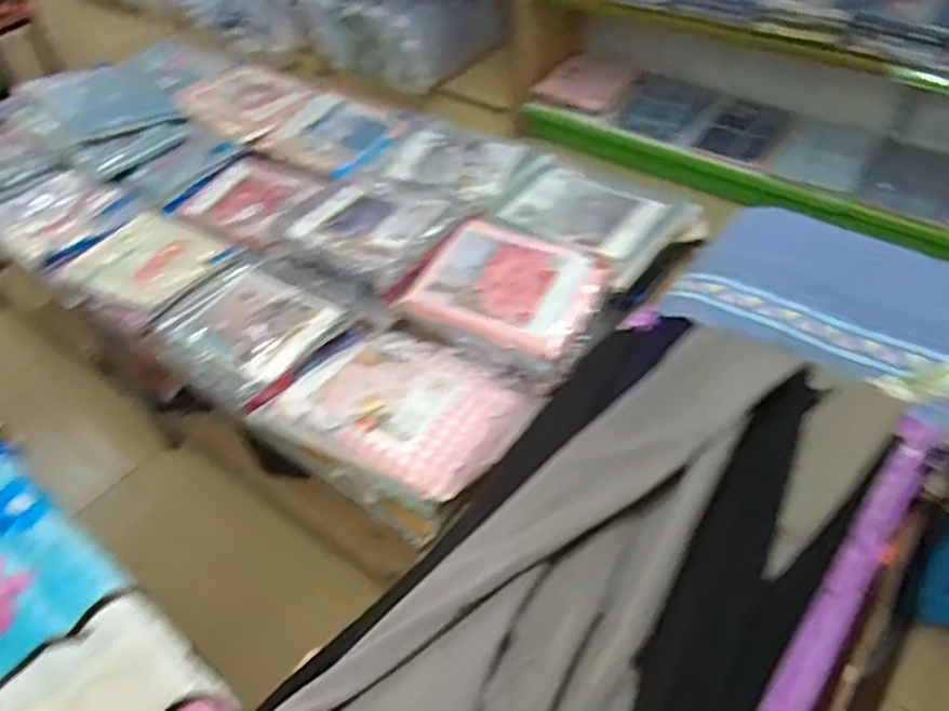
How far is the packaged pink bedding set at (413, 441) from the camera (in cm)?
125.6
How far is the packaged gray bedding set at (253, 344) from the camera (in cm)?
140.1
